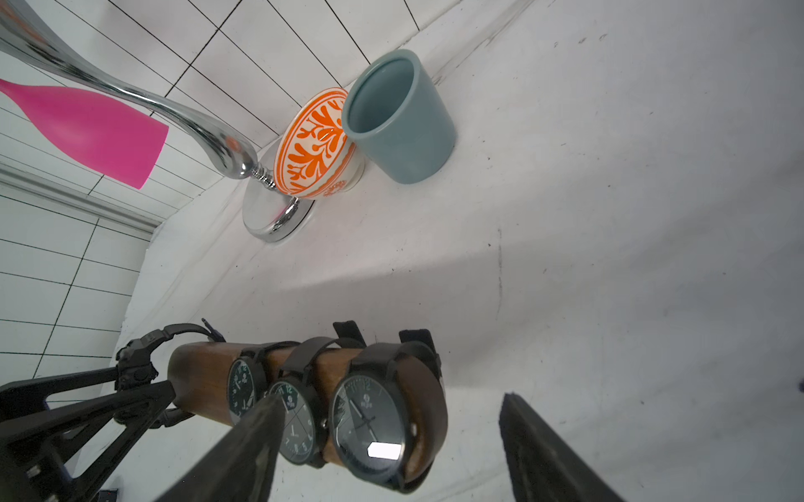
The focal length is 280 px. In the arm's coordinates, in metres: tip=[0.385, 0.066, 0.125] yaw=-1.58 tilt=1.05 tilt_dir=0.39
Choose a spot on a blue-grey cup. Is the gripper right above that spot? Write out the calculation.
Blue-grey cup: pixel (395, 117)
Going straight down, the gripper lands at: (425, 410)
Offset right in the image ≈ -0.017 m
Offset up in the image ≈ 0.171 m
Image right, in the arm's axes = (cos(yaw), sin(yaw)) = (cos(-1.58), sin(-1.58)) = (-0.009, -1.000)
Image up, in the arm's axes = (-sin(yaw), cos(yaw)) = (1.000, -0.009)
Move = offset right × image right + offset up × image up = -0.017 × (-0.009, -1.000) + 0.171 × (1.000, -0.009) = (0.171, 0.015) m
New position = tip + move = (0.385, 0.066) + (0.171, 0.015) = (0.556, 0.081) m
Length of the move = √(0.171² + 0.015²) = 0.172 m
Lined up (within 0.02 m)? 0.172 ≥ 0.02, so no
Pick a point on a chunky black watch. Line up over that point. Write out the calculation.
Chunky black watch: pixel (247, 384)
Going straight down, the gripper lands at: (425, 410)
Offset right in the image ≈ -0.115 m
Offset up in the image ≈ 0.011 m
Image right, in the arm's axes = (cos(yaw), sin(yaw)) = (cos(-1.58), sin(-1.58)) = (-0.009, -1.000)
Image up, in the arm's axes = (-sin(yaw), cos(yaw)) = (1.000, -0.009)
Move = offset right × image right + offset up × image up = -0.115 × (-0.009, -1.000) + 0.011 × (1.000, -0.009) = (0.012, 0.115) m
New position = tip + move = (0.385, 0.066) + (0.012, 0.115) = (0.397, 0.181) m
Length of the move = √(0.012² + 0.115²) = 0.116 m
Lined up before moving (within 0.02 m)? 0.116 ≥ 0.02, so no
